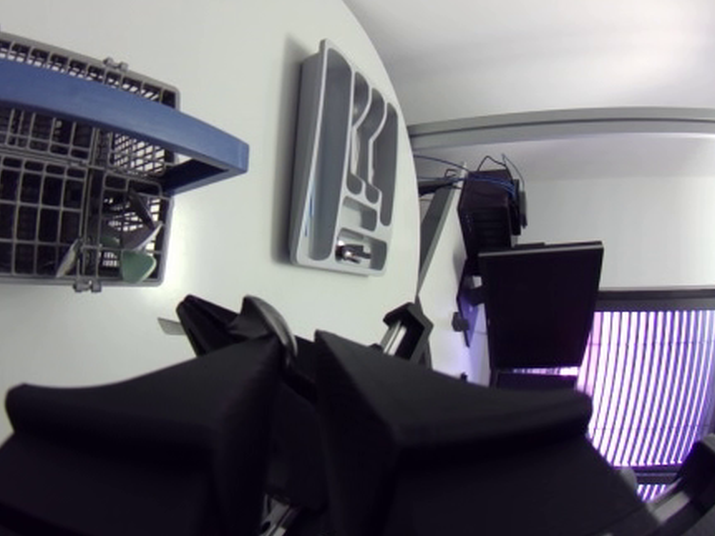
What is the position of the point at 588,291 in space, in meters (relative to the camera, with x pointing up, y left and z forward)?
(-0.097, -0.847, 1.188)

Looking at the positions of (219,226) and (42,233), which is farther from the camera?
(219,226)

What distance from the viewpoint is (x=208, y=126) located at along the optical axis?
15.7 cm

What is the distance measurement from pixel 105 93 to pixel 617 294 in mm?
2383

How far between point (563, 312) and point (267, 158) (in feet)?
4.165

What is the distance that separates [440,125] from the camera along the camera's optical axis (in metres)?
0.951

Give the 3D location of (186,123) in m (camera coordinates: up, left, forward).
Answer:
(0.064, 0.074, 0.144)

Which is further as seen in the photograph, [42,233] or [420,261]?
[420,261]

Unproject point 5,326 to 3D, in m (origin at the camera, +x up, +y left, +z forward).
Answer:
(-0.057, 0.288, 0.208)

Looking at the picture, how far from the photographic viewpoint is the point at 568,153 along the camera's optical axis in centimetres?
158.4

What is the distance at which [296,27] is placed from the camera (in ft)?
1.776

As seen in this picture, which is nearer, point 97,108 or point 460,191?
point 97,108

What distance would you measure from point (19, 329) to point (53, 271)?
0.432ft

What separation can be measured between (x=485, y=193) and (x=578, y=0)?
83.5cm

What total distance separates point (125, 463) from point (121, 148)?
9.14 inches

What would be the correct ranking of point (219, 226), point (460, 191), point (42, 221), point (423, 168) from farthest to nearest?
1. point (423, 168)
2. point (460, 191)
3. point (219, 226)
4. point (42, 221)

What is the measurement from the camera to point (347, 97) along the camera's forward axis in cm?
59.0

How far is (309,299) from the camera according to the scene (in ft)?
1.936

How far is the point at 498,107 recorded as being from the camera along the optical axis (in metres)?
1.188

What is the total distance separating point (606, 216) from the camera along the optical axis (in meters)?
1.829

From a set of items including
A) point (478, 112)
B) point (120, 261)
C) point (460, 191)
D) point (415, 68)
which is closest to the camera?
point (120, 261)

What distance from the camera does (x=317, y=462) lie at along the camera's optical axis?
11.9cm

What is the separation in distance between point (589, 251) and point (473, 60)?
0.703 m
